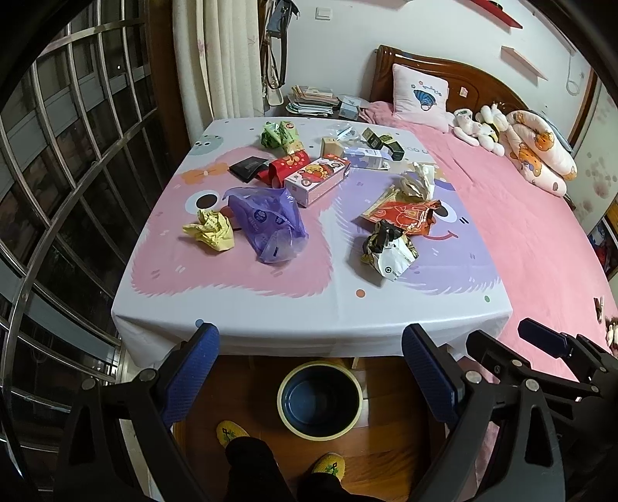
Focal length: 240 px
Operator: What distance is the point at (177, 252) from the camera at, in millimetres?
Robot: 329
Operator: What's the depth of the point at (379, 280) in this frame, in millimetres?
Robot: 323
Operator: For this image, is the camera closer to the point at (292, 307) or not, when compared with the point at (474, 102)? (Y/N)
Robot: Y
Operator: depth of the point at (354, 306)
Measure in millimetres.
Robot: 298
